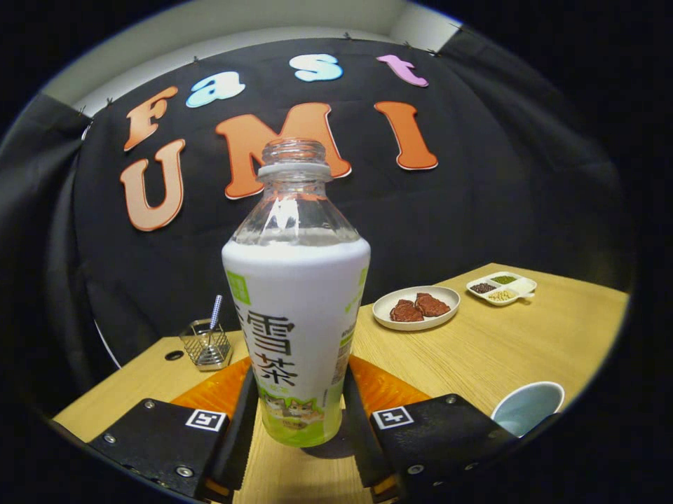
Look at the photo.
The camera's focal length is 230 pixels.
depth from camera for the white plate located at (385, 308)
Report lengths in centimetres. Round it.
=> 49 cm
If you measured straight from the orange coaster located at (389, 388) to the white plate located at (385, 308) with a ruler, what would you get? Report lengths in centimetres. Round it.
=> 41 cm
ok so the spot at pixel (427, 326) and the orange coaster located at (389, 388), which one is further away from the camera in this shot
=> The spot at pixel (427, 326)
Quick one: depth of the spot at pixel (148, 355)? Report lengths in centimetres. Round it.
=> 37 cm
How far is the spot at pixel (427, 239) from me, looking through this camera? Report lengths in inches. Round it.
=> 25 in
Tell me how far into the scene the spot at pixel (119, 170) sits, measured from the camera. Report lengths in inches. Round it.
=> 19 in
